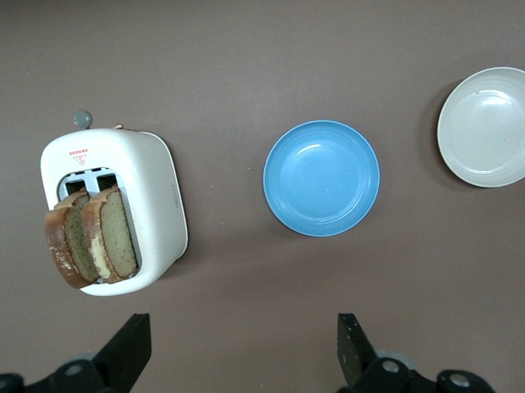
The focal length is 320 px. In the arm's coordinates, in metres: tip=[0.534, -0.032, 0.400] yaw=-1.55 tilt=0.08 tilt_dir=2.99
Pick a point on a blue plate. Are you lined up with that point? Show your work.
Blue plate: pixel (321, 168)
Where the gripper would land: (262, 197)
Offset right in the image ~ 0.105 m
Offset up in the image ~ 0.051 m
Image right, in the arm's axes = (cos(yaw), sin(yaw)) = (cos(-1.55), sin(-1.55)) = (0.021, -1.000)
Image up, in the arm's axes = (-sin(yaw), cos(yaw)) = (1.000, 0.021)
Move = offset right * image right + offset up * image up = 0.105 * (0.021, -1.000) + 0.051 * (1.000, 0.021) = (0.053, -0.104) m
Target = tip + move = (0.534, -0.032) + (0.053, -0.104) = (0.587, -0.136) m
Length of the move = sqrt(0.053**2 + (-0.104)**2) = 0.117 m
Lined up (within 0.02 m)? 0.117 >= 0.02, so no
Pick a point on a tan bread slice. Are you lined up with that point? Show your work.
Tan bread slice: pixel (64, 232)
Where the gripper would land: (262, 197)
Offset right in the image ~ -0.211 m
Offset up in the image ~ 0.001 m
Image right, in the arm's axes = (cos(yaw), sin(yaw)) = (cos(-1.55), sin(-1.55)) = (0.021, -1.000)
Image up, in the arm's axes = (-sin(yaw), cos(yaw)) = (1.000, 0.021)
Move = offset right * image right + offset up * image up = -0.211 * (0.021, -1.000) + 0.001 * (1.000, 0.021) = (-0.003, 0.211) m
Target = tip + move = (0.534, -0.032) + (-0.003, 0.211) = (0.531, 0.179) m
Length of the move = sqrt((-0.003)**2 + 0.211**2) = 0.211 m
Lined up (within 0.02 m)? 0.211 >= 0.02, so no
